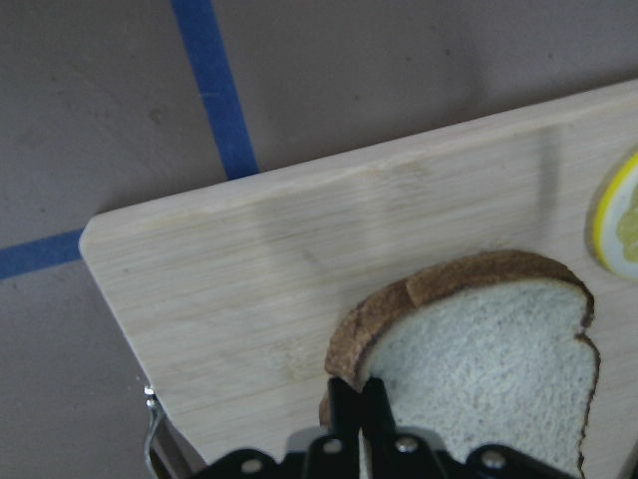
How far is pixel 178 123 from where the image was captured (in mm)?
131

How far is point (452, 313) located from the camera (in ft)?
0.482

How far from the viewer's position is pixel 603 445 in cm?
22.1

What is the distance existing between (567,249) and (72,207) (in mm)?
160

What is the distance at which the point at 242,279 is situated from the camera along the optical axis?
141mm

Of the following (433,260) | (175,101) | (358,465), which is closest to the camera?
(358,465)

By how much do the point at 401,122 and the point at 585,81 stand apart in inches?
2.41

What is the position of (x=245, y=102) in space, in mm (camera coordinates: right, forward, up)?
(-21, 132, 39)

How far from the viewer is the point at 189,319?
0.475 ft

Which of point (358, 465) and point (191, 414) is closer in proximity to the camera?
point (358, 465)

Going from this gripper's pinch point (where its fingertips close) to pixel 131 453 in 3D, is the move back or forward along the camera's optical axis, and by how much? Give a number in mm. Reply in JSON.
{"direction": "forward", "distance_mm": 29}

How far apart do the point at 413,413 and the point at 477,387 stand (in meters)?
0.024

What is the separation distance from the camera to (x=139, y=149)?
133 millimetres

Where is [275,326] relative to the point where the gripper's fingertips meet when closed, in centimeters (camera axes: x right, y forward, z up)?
(-2.7, -0.8, 2.9)

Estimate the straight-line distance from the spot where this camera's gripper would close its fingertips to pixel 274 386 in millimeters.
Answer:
29

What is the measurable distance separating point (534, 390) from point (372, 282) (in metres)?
0.074

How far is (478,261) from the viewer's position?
0.493 ft

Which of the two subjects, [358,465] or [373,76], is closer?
[358,465]

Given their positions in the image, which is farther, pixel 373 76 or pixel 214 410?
pixel 214 410

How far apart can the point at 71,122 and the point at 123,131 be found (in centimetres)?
1.3

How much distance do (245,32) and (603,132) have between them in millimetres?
109

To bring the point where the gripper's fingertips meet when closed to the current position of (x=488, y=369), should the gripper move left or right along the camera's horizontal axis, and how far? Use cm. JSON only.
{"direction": "right", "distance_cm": 4.5}

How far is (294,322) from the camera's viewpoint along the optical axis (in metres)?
0.152

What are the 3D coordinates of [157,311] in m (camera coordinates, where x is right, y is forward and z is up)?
(-0.050, 0.141, -0.022)

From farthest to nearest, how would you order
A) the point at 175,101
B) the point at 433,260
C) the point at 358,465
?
1. the point at 433,260
2. the point at 175,101
3. the point at 358,465

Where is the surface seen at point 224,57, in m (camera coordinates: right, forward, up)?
(-0.026, 0.125, 0.049)

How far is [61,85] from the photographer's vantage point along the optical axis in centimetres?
12.1
